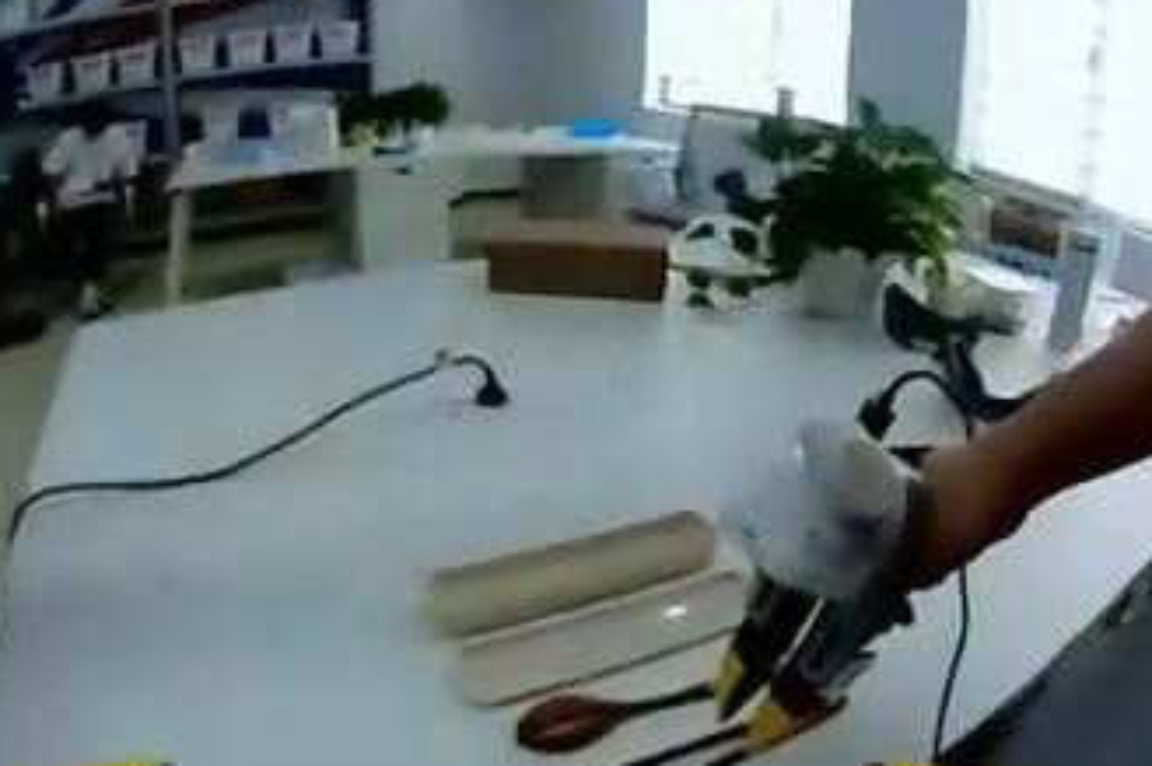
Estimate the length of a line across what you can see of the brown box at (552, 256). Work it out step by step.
Physical size ≈ 30.0 cm
Edges: (484, 252), (666, 263)
Size in pixels = √((666 - 484)² + (263 - 252)²) = 182 px
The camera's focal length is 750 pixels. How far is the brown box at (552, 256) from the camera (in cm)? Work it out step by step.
Depth = focal length · physical size / size in pixels = 750 · 30.0 / 182 = 123.6 cm
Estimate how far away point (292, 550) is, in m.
0.596
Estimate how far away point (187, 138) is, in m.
4.831
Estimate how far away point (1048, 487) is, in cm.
30.5
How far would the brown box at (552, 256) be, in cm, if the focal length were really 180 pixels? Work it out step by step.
Depth = focal length · physical size / size in pixels = 180 · 30.0 / 182 = 29.7 cm
